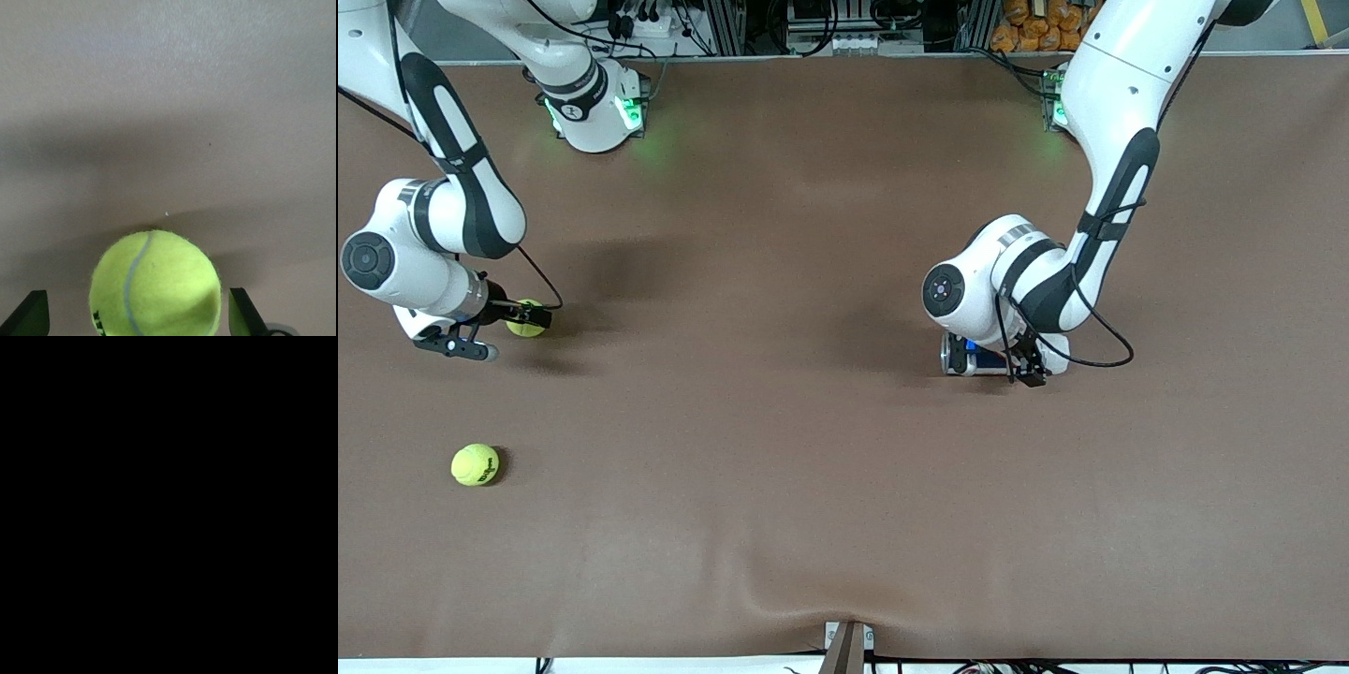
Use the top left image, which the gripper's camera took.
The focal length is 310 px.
the tennis ball at (155, 298) from gripper fingertips (inches): 1.2
